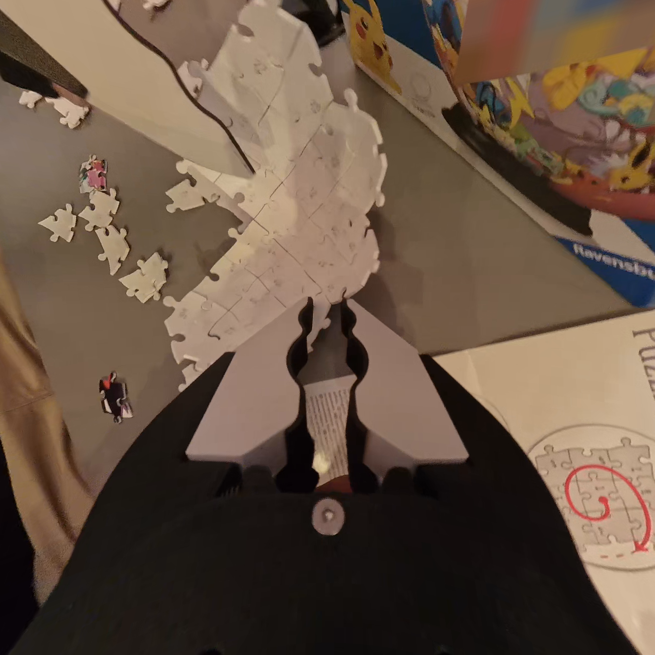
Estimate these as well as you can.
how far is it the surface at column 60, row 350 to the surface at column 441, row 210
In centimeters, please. About 32.0 centimetres
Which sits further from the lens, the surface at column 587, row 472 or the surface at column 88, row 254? The surface at column 88, row 254
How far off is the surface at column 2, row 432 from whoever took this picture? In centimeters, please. About 24.6 centimetres
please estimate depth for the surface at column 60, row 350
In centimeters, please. About 24.0 centimetres
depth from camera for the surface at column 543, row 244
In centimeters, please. About 13.1 centimetres
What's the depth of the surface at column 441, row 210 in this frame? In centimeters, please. About 14.5 centimetres
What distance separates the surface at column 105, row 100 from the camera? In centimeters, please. About 8.5 centimetres
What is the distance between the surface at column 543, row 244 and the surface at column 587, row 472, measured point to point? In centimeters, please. About 10.7 centimetres
